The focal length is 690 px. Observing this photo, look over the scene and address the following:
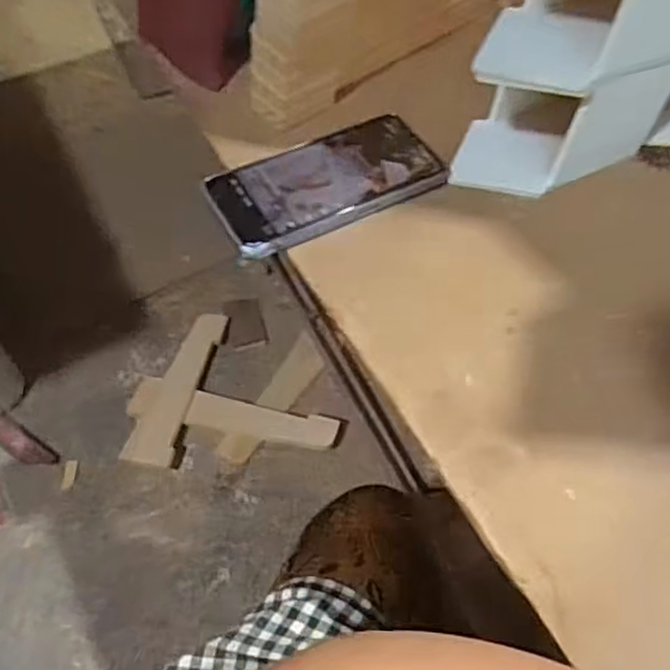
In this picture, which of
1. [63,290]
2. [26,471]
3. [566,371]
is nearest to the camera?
[566,371]

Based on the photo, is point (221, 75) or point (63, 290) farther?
point (63, 290)

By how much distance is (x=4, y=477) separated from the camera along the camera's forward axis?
1.133 meters

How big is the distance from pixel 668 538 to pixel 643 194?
0.263 meters

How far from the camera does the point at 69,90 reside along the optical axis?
1625 millimetres

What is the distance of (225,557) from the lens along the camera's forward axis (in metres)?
1.082

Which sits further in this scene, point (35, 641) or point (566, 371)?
point (35, 641)

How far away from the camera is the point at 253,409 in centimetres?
118.7

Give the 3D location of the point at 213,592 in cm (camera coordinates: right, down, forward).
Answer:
(-18.5, 39.3, 105.4)

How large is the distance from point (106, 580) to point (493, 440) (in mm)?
854

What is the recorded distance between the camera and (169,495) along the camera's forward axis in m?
1.130

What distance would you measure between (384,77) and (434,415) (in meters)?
0.328

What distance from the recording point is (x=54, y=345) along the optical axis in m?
1.277

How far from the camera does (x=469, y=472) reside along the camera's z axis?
15.09 inches

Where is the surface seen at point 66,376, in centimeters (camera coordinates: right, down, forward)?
(-48.2, 7.4, 124.2)

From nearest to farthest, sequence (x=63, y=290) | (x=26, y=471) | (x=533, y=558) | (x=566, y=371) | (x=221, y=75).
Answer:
(x=533, y=558) → (x=566, y=371) → (x=221, y=75) → (x=26, y=471) → (x=63, y=290)

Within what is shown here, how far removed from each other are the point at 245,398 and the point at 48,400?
34.2cm

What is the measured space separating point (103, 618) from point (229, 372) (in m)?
0.450

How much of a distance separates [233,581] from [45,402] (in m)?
0.459

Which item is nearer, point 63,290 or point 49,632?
point 49,632

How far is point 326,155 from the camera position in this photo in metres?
0.501

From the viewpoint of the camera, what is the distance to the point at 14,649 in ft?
3.324

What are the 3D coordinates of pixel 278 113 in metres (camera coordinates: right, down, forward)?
(-0.043, -0.166, 0.520)
